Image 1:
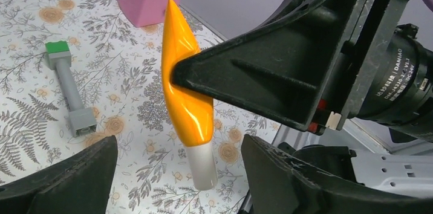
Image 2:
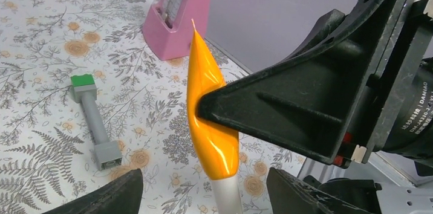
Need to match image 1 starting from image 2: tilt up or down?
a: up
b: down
b
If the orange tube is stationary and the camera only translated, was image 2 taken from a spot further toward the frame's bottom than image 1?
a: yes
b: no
b
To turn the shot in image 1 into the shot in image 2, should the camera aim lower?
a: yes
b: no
b
